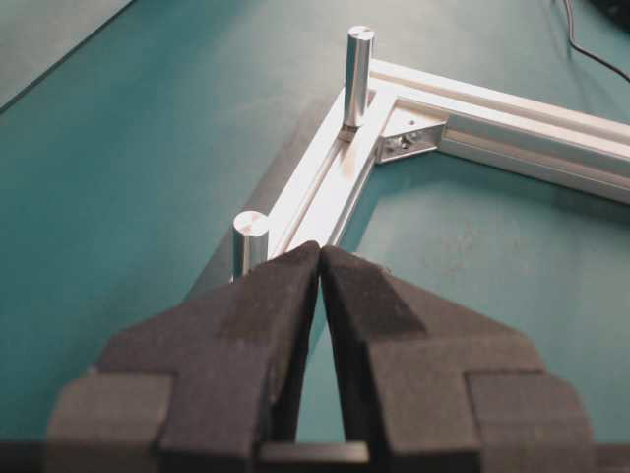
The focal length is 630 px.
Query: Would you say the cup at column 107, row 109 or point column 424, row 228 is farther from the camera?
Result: The camera can't see the cup from here.
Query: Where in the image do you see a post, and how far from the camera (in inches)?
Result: column 252, row 236, 8in
